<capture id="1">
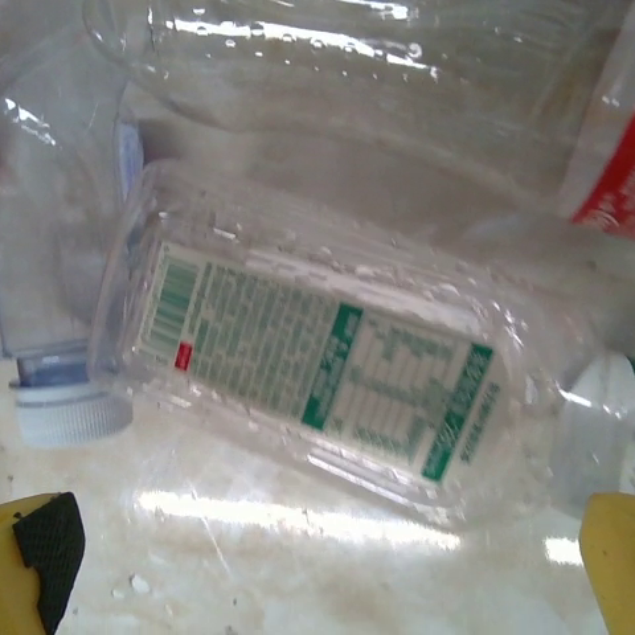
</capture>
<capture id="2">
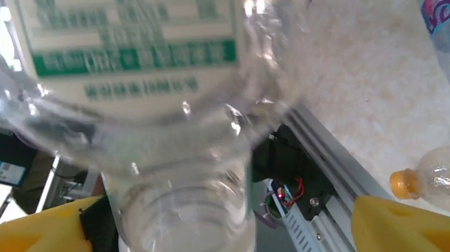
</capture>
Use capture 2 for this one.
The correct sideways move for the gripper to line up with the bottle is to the right.
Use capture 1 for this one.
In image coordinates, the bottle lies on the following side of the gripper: left.
